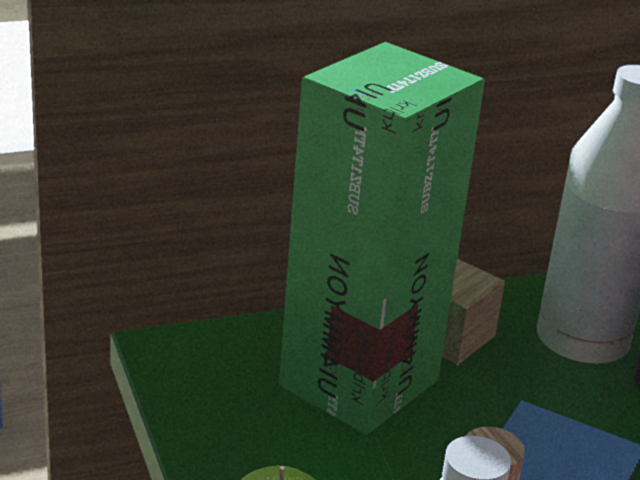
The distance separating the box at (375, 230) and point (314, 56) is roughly 39.7 centimetres.
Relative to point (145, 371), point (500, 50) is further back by 32.1 centimetres.
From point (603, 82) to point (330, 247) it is 55.0 centimetres.
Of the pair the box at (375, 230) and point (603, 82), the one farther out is point (603, 82).
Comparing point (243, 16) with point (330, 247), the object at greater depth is point (243, 16).
